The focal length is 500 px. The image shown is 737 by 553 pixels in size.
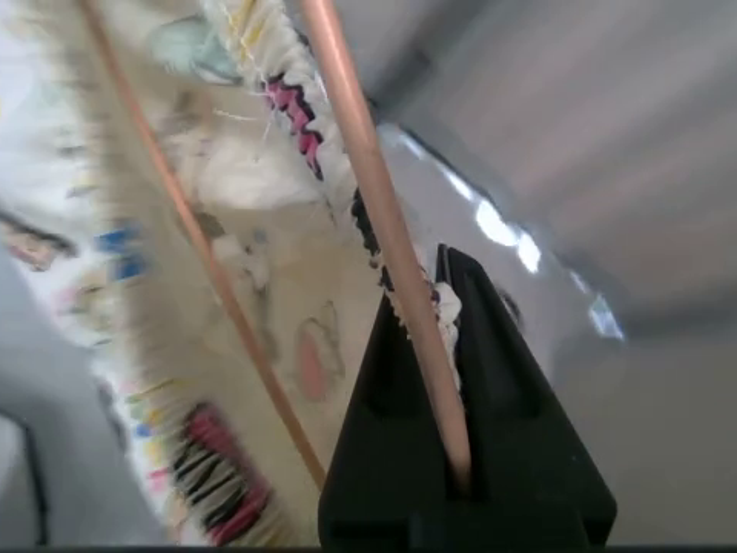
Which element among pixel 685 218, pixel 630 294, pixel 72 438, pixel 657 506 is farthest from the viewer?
pixel 630 294

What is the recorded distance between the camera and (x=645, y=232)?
1422 millimetres

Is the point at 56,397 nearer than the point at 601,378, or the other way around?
the point at 56,397

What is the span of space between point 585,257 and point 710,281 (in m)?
0.368

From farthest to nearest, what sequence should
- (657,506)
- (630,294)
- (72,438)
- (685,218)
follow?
(630,294)
(685,218)
(657,506)
(72,438)

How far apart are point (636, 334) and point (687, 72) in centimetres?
94.8

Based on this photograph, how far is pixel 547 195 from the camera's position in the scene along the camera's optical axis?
57.79 inches

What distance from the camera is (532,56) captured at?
3.798 feet

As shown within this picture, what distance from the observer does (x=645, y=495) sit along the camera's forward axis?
112.2 centimetres

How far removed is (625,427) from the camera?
125.8 cm

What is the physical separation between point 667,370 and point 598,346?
0.419 m

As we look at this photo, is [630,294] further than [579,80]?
Yes

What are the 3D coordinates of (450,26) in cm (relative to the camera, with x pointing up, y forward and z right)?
(60.5, 119.7, 20.0)

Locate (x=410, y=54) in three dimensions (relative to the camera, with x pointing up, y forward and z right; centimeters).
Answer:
(57.9, 129.5, 11.1)

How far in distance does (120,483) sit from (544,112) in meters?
1.258

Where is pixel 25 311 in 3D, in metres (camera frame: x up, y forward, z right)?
(-0.063, 0.938, -0.629)

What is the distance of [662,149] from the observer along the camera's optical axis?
119.1cm

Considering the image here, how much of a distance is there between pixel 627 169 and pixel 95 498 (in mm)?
1400

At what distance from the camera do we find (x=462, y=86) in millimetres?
1295

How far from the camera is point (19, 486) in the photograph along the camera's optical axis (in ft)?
2.161

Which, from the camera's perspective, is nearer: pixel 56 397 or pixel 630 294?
pixel 56 397

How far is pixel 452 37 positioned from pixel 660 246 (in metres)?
0.867

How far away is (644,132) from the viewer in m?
1.179
